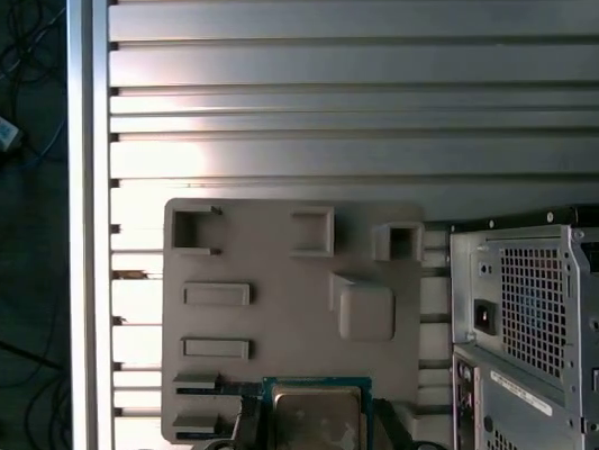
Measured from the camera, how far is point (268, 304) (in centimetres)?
37.3

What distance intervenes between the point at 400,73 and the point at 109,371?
36.1 cm

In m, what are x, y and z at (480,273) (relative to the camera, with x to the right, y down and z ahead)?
(0.143, 0.039, 0.354)

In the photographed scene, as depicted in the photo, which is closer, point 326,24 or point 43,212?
point 326,24

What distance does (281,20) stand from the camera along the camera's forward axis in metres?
0.39

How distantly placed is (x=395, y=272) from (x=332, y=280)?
54mm

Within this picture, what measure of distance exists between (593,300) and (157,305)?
1.027 feet

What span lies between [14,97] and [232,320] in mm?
1202

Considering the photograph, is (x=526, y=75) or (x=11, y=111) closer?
(x=526, y=75)

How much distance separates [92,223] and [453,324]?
0.32 metres

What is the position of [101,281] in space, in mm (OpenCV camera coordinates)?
(-172, 49, 378)

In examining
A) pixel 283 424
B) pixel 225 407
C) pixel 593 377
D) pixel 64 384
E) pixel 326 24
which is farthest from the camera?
pixel 64 384

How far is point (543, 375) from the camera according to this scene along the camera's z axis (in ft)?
0.86

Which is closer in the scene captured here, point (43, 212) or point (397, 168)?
point (397, 168)

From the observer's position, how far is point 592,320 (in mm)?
210

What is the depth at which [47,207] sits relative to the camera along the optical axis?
3.952ft

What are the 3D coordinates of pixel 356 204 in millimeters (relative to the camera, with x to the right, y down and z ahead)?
(48, -17, 380)

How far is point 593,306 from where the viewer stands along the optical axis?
21.1 cm

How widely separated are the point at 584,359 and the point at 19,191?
53.46 inches

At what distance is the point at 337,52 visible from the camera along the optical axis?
390 millimetres

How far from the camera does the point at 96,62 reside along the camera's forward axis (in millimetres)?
387

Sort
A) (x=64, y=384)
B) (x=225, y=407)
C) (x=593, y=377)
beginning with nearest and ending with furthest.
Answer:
(x=593, y=377) → (x=225, y=407) → (x=64, y=384)

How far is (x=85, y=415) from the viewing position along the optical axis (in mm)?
371
